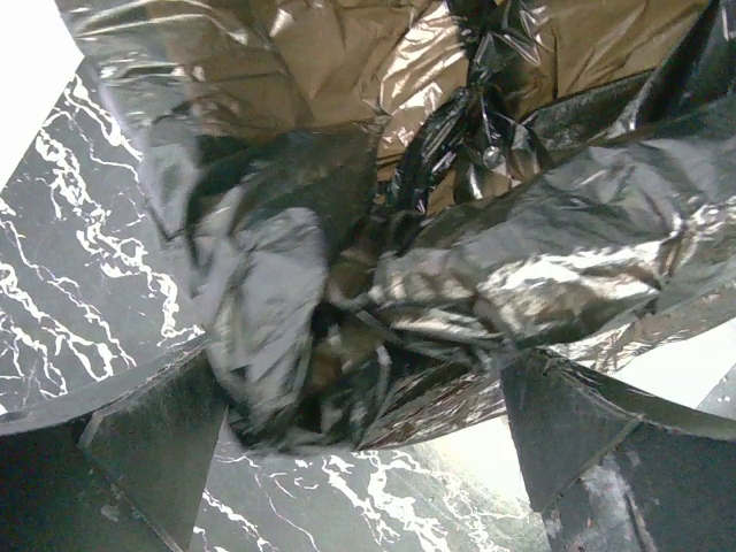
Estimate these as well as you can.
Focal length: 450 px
**Question:** Looking at this photo, is the spot at column 575, row 105 or the spot at column 58, row 323 farther from where the picture was taken?
**Answer:** Out of the spot at column 575, row 105 and the spot at column 58, row 323, the one further from the camera is the spot at column 58, row 323.

**Question:** What's the difference between how far the spot at column 426, row 158 is and how far the spot at column 605, row 453 is from the camera?
**Answer:** The front-to-back separation from the spot at column 605, row 453 back to the spot at column 426, row 158 is 16.6cm.

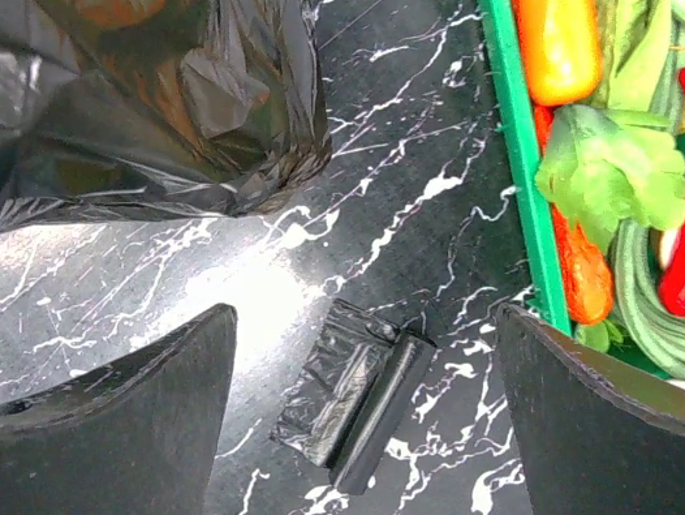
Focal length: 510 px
**Question:** Looking at this photo, is the spot at column 572, row 483 or the spot at column 453, row 163 farther from where the picture was taken?
**Answer:** Out of the spot at column 572, row 483 and the spot at column 453, row 163, the one further from the camera is the spot at column 453, row 163.

**Question:** What's the difference between how far the spot at column 275, row 222 is and how far the spot at column 119, row 481 is from the camera?
**Answer:** The front-to-back separation from the spot at column 119, row 481 back to the spot at column 275, row 222 is 28.5cm.

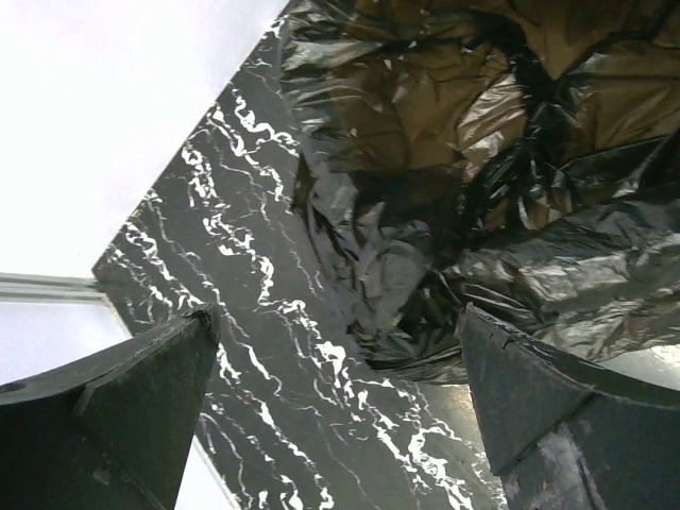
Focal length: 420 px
**Question:** Looking at this photo, is the spot at column 464, row 54 or the spot at column 275, row 432 farther from where the picture was taken?
**Answer:** Out of the spot at column 464, row 54 and the spot at column 275, row 432, the one further from the camera is the spot at column 275, row 432.

**Question:** What's the difference between how far the spot at column 162, row 63 is and how far the spot at column 613, row 381 is from the camera?
**Answer:** The front-to-back separation from the spot at column 613, row 381 back to the spot at column 162, row 63 is 47.2cm.

